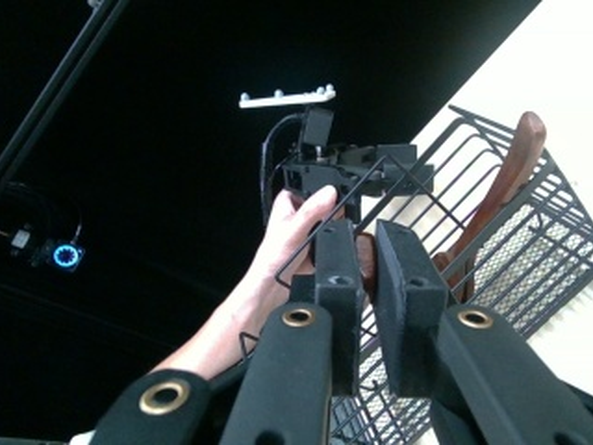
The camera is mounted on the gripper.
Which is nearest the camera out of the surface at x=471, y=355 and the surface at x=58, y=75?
The surface at x=471, y=355
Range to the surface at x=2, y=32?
Approximately 31.2 inches
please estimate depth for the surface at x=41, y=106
Approximately 33.4 inches
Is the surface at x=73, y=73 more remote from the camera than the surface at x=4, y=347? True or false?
False
